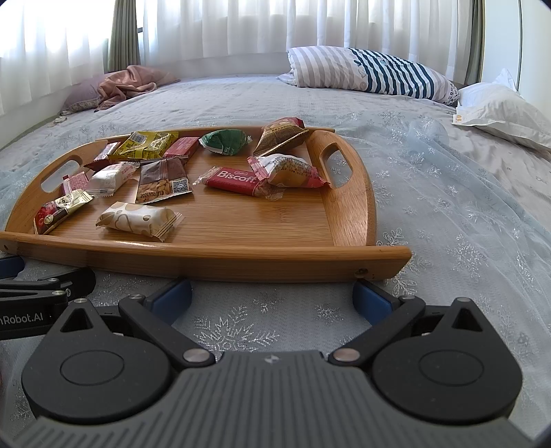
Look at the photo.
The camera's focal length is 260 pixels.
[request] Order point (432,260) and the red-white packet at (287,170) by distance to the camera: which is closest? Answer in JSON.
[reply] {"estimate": "point (432,260)"}
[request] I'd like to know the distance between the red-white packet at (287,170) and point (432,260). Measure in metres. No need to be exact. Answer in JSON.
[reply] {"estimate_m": 0.14}
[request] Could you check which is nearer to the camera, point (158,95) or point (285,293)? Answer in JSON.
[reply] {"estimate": "point (285,293)"}
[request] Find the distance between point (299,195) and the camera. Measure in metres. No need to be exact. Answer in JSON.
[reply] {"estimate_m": 0.22}
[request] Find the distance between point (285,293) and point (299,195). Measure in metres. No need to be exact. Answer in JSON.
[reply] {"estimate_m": 0.10}
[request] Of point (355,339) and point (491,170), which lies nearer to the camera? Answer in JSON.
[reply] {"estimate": "point (355,339)"}
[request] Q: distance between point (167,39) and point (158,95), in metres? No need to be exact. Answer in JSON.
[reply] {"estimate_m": 0.81}
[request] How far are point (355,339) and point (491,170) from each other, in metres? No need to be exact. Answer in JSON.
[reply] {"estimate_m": 0.47}
